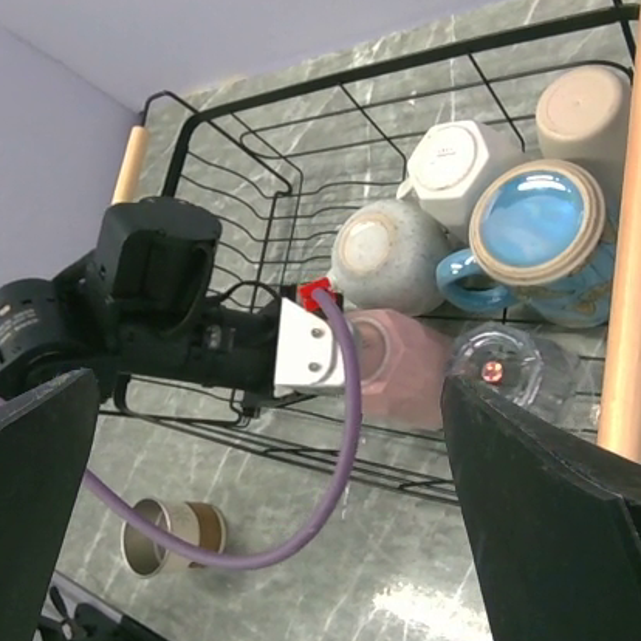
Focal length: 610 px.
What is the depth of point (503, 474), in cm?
10.6
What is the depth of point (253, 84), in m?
0.828
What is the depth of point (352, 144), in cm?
67.5
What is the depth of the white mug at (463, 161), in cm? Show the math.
Real size ≈ 7.1 cm
Opposite edges: (427, 213), (488, 127)
Size in the image = √((488 − 427)² + (213 − 127)²) = 105 px
Depth = focal length × real size / size in the image = 610 × 7.1 / 105 = 41.2 cm
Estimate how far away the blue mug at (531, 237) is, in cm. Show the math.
Real size ≈ 9.1 cm
Opposite edges: (521, 302), (543, 160)
Size in the image = √((543 − 521)² + (302 − 160)²) = 144 px
Depth = focal length × real size / size in the image = 610 × 9.1 / 144 = 38.5 cm
